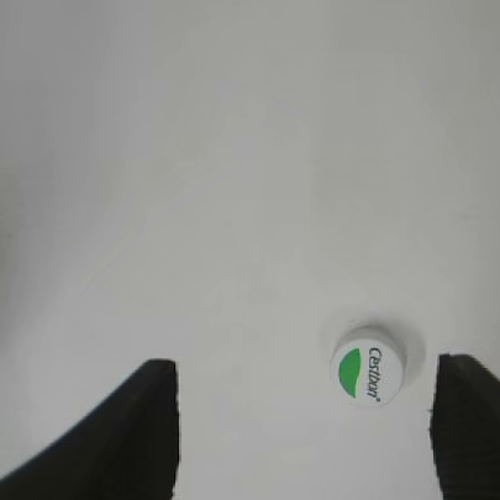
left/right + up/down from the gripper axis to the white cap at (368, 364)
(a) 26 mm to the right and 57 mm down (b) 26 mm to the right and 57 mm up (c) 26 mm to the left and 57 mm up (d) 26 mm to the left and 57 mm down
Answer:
a
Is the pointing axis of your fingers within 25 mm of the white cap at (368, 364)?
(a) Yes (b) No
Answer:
b
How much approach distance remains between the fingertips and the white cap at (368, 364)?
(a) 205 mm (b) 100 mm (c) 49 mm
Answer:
b
